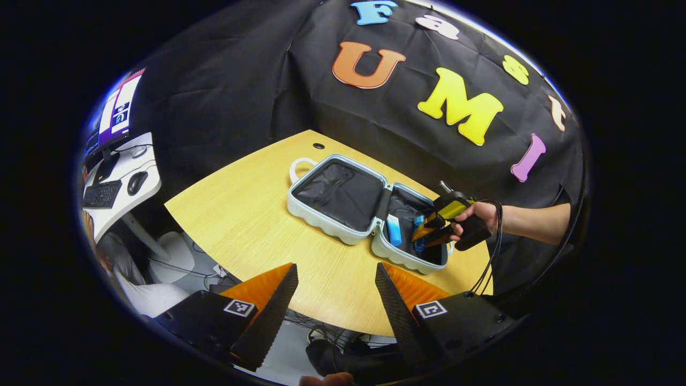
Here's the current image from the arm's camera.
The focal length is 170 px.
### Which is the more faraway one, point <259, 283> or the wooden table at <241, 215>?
I think the wooden table at <241, 215>.

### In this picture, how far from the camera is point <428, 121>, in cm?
About 59.2 cm.

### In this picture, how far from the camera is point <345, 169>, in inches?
22.7 in.

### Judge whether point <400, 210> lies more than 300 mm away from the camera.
yep

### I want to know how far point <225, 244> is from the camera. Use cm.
The depth is 28.1 cm.

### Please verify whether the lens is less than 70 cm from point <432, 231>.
yep

